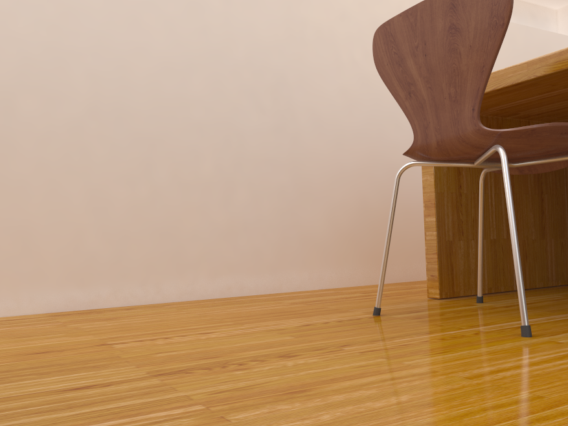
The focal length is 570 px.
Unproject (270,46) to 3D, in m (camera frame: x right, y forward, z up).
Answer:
(-0.05, 2.12, 0.61)

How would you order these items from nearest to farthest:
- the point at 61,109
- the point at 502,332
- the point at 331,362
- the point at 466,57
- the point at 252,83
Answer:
1. the point at 331,362
2. the point at 502,332
3. the point at 466,57
4. the point at 61,109
5. the point at 252,83

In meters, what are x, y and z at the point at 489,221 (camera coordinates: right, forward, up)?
(0.64, 1.81, -0.03)

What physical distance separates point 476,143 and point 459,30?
0.23 meters

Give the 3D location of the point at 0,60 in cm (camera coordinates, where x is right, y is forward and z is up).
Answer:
(-82, 164, 44)

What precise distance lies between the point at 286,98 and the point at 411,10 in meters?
0.91

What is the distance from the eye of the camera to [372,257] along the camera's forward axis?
2.31 meters

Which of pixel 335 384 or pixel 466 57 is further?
pixel 466 57

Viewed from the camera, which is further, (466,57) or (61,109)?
(61,109)

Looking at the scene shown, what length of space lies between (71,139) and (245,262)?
27.8 inches

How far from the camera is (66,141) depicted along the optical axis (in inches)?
67.8

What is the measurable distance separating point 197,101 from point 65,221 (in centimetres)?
60

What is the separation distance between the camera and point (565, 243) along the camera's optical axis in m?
2.00

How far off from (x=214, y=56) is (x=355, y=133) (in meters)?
0.64

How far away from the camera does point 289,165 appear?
2130 mm

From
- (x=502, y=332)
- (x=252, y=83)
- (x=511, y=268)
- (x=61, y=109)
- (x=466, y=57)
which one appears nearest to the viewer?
(x=502, y=332)

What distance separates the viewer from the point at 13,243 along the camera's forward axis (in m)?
1.63

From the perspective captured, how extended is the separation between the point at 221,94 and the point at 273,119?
0.71 feet

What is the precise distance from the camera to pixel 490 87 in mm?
1526

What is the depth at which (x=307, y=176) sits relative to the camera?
2168 mm

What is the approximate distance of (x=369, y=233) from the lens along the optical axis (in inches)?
90.8

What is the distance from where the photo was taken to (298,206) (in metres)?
2.14

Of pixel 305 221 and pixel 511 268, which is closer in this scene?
pixel 511 268
